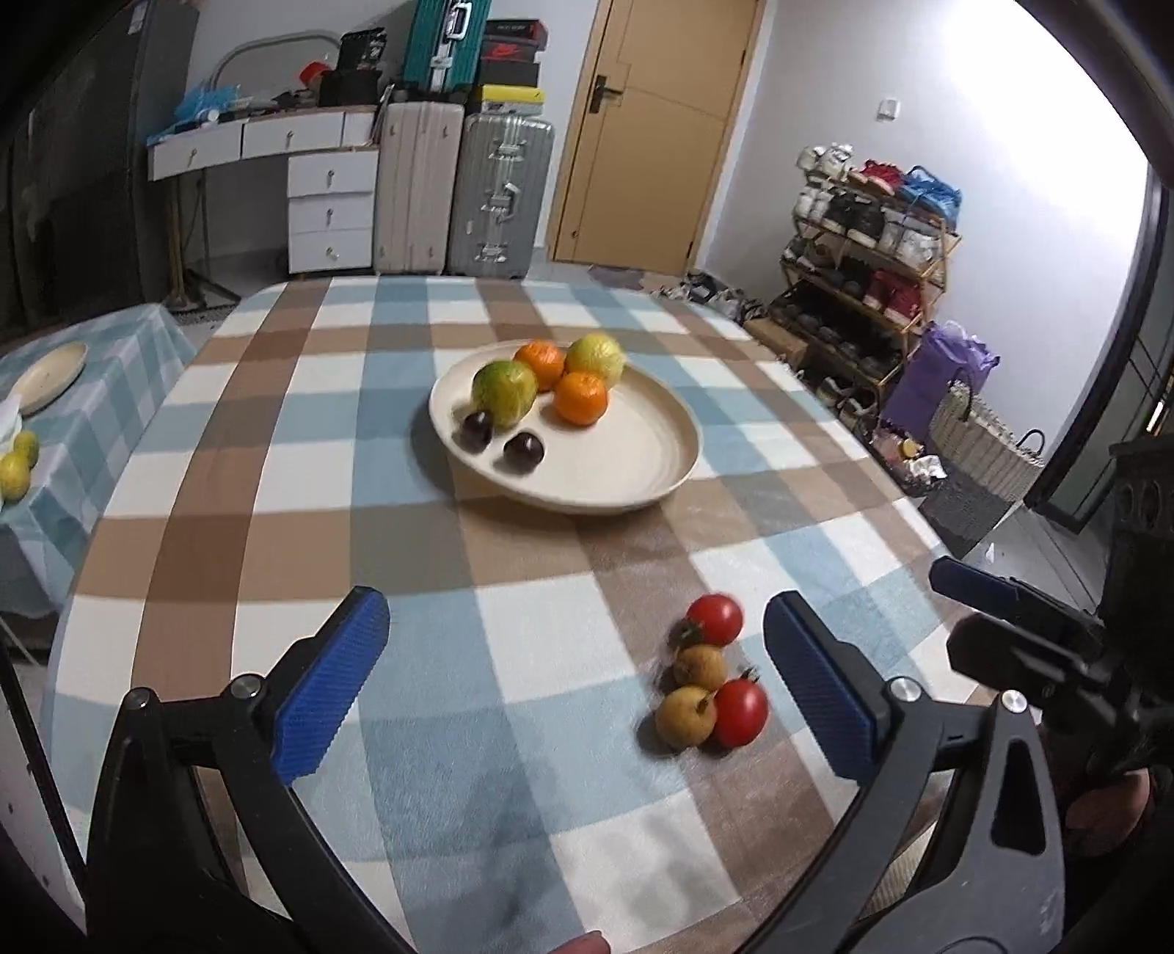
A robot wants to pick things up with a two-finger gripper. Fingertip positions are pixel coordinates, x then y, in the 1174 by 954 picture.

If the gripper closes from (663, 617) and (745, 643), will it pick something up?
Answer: Yes

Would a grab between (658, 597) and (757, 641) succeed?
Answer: Yes

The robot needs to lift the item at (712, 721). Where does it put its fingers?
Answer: [[650, 660], [776, 706]]

